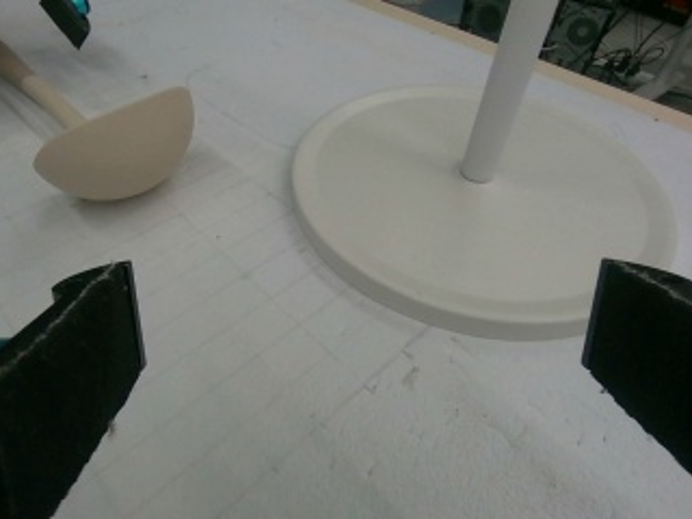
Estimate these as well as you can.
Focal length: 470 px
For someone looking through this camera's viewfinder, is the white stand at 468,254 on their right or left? right
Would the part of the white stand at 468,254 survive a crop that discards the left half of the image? yes
